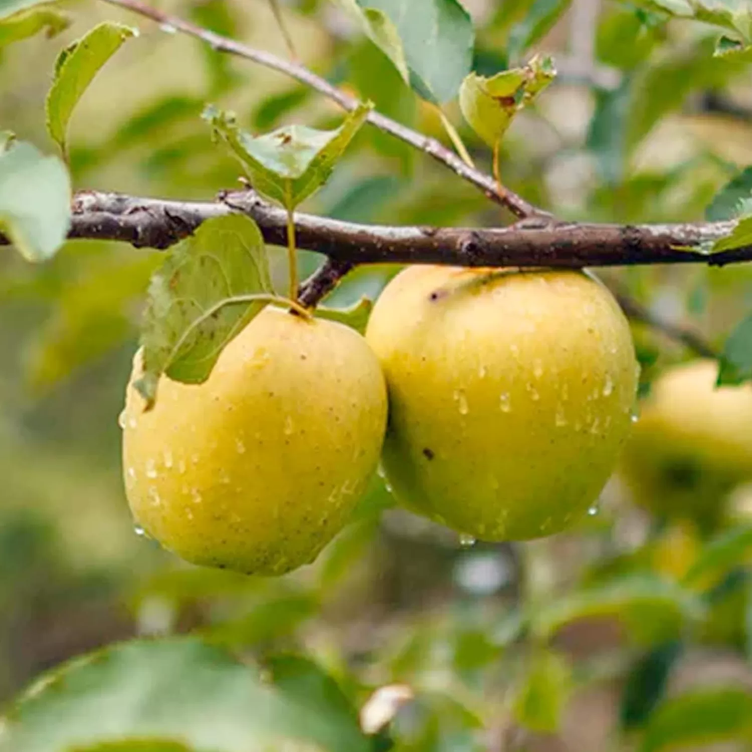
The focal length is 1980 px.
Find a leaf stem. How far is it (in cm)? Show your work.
Location: (292, 256)
Edges: (290, 209), (294, 299)
Size in the image = √((294 − 290)² + (299 − 209)²) = 90 px
Real size ≈ 2.5 cm
Distance from the camera = focal length × real size / size in the image = 1980 × 2.5 / 90 = 55.0 cm
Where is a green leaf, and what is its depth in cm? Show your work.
Location: (202, 300)
Edges: (147, 401), (249, 217)
Size in the image = √((249 − 147)² + (401 − 217)²) = 210 px
Real size ≈ 5.3 cm
Distance from the camera = focal length × real size / size in the image = 1980 × 5.3 / 210 = 50.0 cm
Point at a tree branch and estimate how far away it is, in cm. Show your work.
Location: (411, 238)
Edges: (74, 217), (748, 254)
Size in the image = √((748 − 74)² + (254 − 217)²) = 675 px
Real size ≈ 18.7 cm
Distance from the camera = focal length × real size / size in the image = 1980 × 18.7 / 675 = 54.9 cm
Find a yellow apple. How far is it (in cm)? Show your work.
Location: (502, 395)
Edges: (475, 270), (533, 537)
Size in the image = √((533 − 475)² + (537 − 270)²) = 273 px
Real size ≈ 7.7 cm
Distance from the camera = focal length × real size / size in the image = 1980 × 7.7 / 273 = 55.8 cm
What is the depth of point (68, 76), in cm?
54.9
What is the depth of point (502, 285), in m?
0.559
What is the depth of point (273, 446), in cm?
53.5
